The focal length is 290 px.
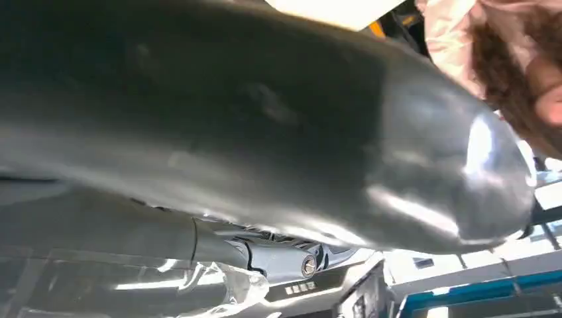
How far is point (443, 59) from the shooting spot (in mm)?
983

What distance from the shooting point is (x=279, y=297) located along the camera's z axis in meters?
5.92

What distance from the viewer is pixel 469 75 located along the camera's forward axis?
37.92 inches

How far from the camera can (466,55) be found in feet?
3.09

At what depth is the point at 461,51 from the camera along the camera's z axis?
936mm

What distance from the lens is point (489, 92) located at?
92.5 centimetres
